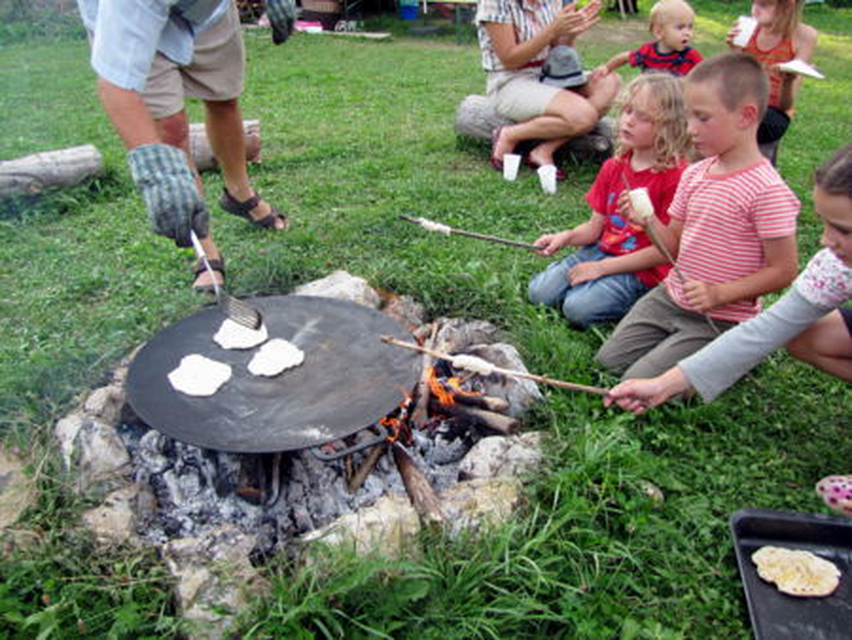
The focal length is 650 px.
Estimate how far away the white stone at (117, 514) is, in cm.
199.4
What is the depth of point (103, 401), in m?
2.375
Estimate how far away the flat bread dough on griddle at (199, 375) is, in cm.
218.4
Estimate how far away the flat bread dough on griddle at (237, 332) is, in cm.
238.9
